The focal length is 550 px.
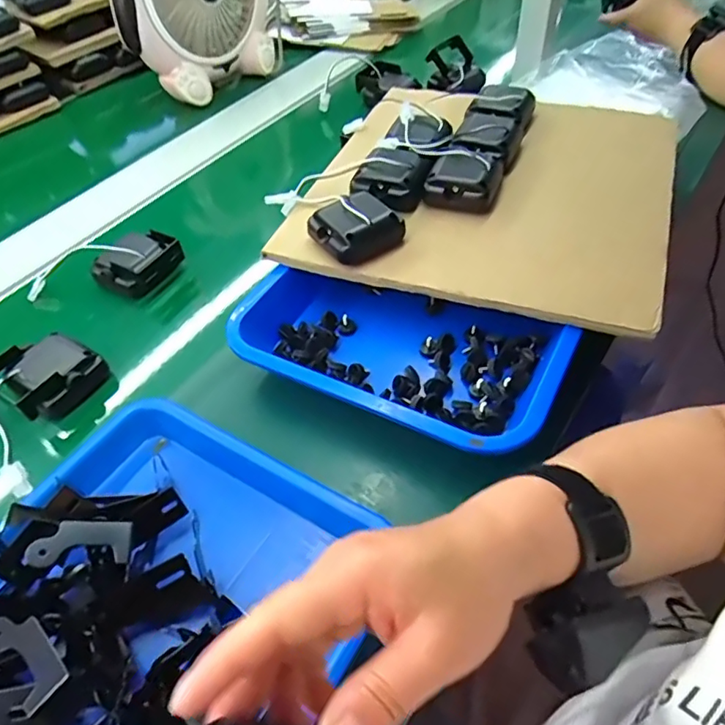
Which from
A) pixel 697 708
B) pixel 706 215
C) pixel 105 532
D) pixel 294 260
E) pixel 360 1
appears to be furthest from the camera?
pixel 360 1

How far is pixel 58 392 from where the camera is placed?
0.469 m

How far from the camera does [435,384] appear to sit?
0.445m

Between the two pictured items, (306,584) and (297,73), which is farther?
(297,73)

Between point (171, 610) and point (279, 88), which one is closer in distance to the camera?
point (171, 610)

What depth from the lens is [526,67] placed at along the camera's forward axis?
83.6 cm

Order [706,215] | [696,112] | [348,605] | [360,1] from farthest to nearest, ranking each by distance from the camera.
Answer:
[360,1] > [706,215] > [696,112] > [348,605]

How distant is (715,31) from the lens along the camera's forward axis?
0.722 metres

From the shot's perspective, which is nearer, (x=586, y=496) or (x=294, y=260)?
(x=586, y=496)

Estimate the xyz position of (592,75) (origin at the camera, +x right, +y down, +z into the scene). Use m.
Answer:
(0.322, -0.402, 0.776)

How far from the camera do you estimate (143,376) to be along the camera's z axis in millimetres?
512

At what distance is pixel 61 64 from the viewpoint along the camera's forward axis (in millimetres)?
869

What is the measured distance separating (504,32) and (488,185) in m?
1.622

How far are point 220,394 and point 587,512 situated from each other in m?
0.355

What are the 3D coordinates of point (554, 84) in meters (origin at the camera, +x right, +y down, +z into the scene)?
(0.286, -0.415, 0.828)

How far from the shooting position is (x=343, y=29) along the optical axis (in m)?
0.959

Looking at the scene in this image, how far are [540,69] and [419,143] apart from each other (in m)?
0.380

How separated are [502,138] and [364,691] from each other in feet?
1.675

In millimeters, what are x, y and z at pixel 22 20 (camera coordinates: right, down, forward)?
(-513, -517, 837)

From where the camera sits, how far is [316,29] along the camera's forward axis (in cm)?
96.0

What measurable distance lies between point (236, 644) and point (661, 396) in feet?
3.903

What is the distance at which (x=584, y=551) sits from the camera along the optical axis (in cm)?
25.7

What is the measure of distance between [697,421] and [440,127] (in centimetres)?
39.3
